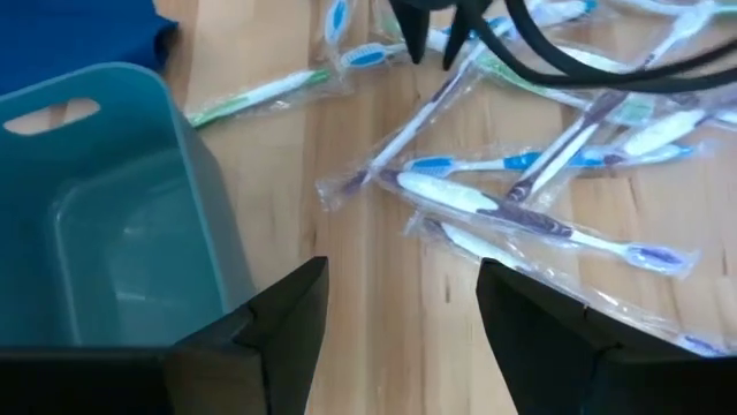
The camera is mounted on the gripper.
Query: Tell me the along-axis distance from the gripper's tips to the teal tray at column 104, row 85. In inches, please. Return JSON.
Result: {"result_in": 4.2}
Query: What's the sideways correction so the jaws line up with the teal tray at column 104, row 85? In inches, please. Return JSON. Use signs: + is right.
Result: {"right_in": -5.9}
